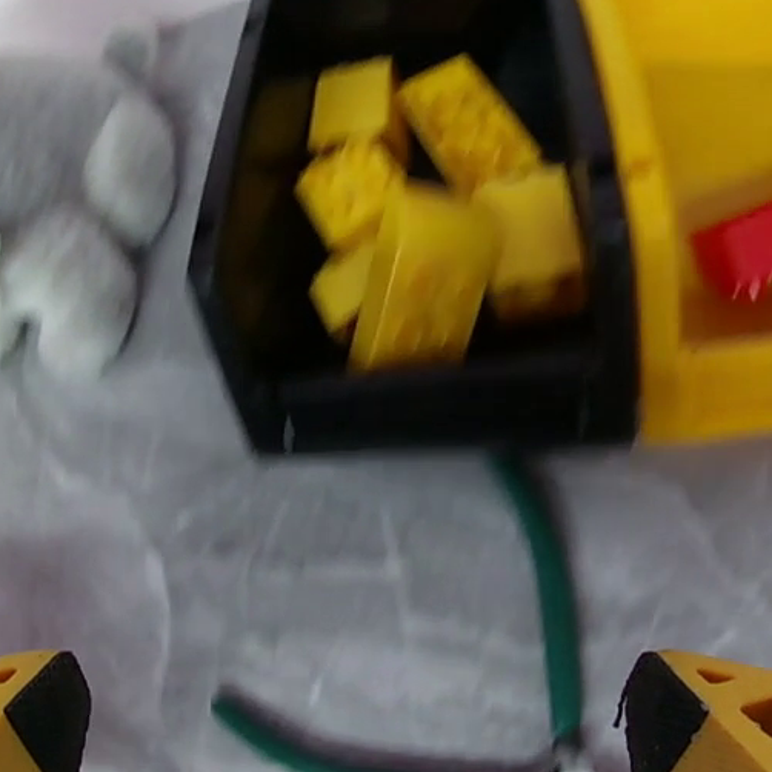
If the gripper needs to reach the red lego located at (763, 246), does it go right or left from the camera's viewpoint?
right
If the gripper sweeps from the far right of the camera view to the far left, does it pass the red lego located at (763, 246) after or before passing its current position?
before
